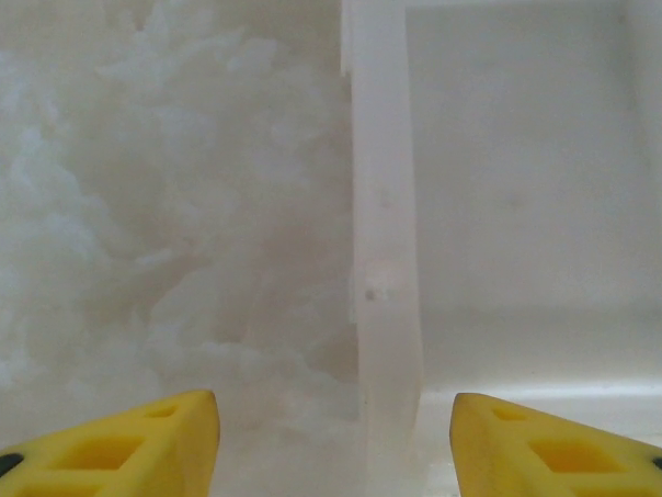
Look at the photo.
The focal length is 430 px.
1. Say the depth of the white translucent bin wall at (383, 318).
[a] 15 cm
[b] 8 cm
[a]
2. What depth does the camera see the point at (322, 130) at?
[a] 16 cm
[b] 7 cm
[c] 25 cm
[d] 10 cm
[a]
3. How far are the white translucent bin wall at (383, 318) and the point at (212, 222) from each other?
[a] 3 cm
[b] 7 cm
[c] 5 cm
[b]
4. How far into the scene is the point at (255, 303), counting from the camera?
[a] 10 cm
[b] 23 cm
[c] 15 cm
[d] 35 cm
[c]
